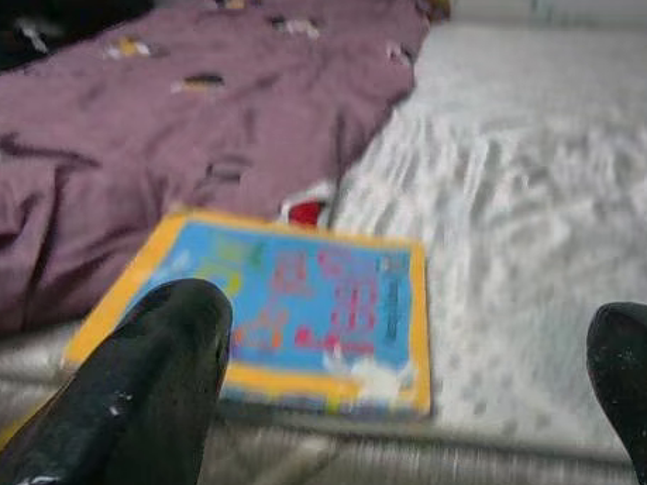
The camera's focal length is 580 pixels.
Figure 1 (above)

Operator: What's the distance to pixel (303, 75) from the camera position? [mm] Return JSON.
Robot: {"answer_mm": 828}
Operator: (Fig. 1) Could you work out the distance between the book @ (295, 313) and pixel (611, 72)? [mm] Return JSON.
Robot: {"answer_mm": 837}
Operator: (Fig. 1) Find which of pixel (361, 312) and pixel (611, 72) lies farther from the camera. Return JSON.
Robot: {"answer": "pixel (611, 72)"}
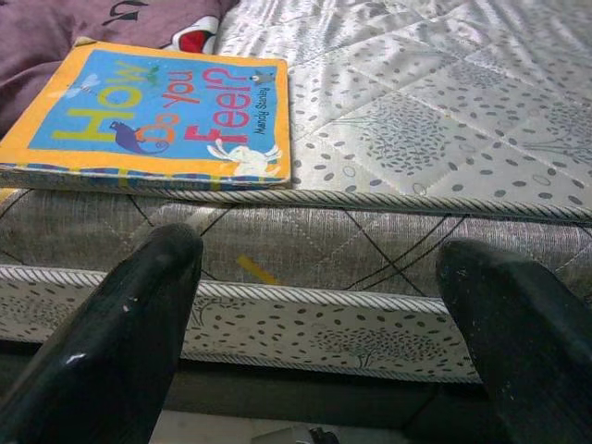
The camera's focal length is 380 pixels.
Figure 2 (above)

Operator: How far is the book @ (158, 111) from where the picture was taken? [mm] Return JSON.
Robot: {"answer_mm": 281}
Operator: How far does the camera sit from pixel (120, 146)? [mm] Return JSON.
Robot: {"answer_mm": 250}
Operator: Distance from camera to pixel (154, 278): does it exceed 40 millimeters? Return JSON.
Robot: {"answer": true}
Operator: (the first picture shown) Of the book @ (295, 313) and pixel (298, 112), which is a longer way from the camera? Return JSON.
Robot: {"answer": "pixel (298, 112)"}
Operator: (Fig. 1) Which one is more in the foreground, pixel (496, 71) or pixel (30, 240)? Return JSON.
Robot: {"answer": "pixel (30, 240)"}
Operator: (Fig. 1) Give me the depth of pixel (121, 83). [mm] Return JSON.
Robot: {"answer_mm": 827}
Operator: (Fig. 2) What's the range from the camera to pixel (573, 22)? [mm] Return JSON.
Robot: {"answer_mm": 439}
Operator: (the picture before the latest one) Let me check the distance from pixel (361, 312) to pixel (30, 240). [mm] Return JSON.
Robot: {"answer_mm": 200}
